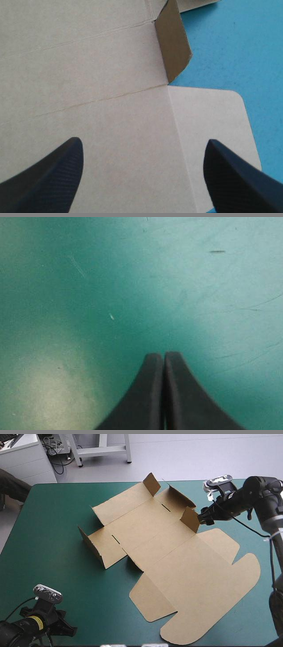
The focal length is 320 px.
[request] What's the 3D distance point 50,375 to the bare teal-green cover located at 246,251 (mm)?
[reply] Roughly 137 mm.
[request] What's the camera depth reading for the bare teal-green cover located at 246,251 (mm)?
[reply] Approximately 181 mm.
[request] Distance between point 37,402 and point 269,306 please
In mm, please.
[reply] About 145 mm apart.
